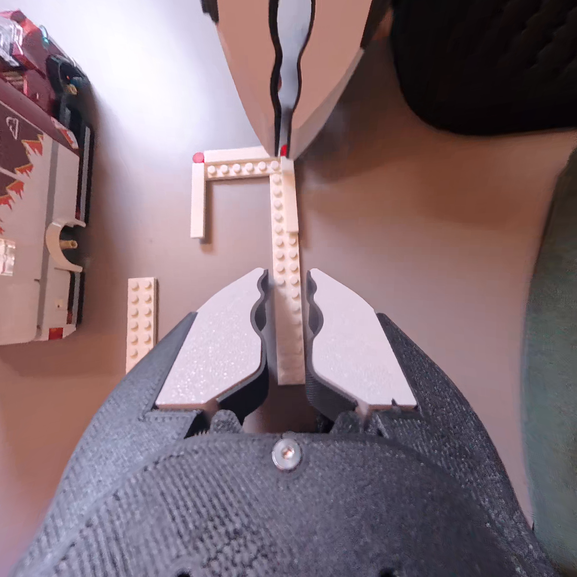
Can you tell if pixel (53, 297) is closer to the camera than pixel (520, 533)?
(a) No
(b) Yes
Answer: (a) No
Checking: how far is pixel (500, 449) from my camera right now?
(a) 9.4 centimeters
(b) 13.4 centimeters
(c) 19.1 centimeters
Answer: (b) 13.4 centimeters
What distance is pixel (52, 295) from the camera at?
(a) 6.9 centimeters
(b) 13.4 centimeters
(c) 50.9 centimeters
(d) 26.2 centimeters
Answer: (b) 13.4 centimeters
